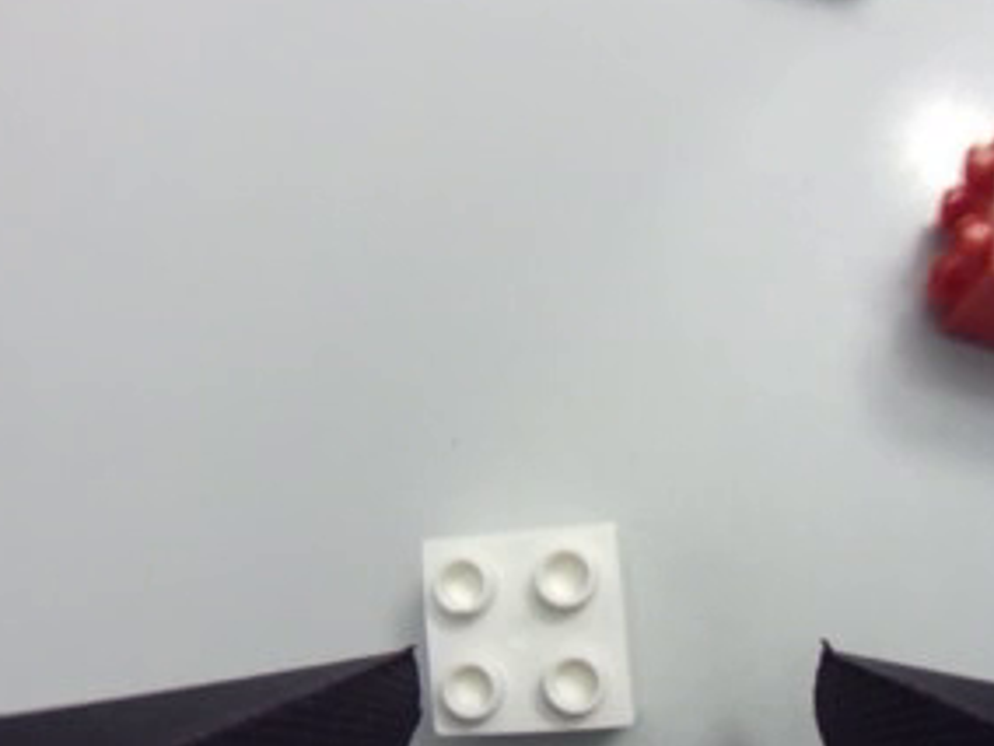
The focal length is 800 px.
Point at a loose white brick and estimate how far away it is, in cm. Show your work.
Pixel: (526, 628)
Endpoints: (516, 533), (531, 732)
Apparent size = √((531 − 516)² + (732 − 533)²) = 200 px
Actual size ≈ 3.1 cm
Distance = focal length × actual size / apparent size = 800 × 3.1 / 200 = 12.4 cm
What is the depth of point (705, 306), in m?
0.15
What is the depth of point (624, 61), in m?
0.16
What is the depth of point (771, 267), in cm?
14.7
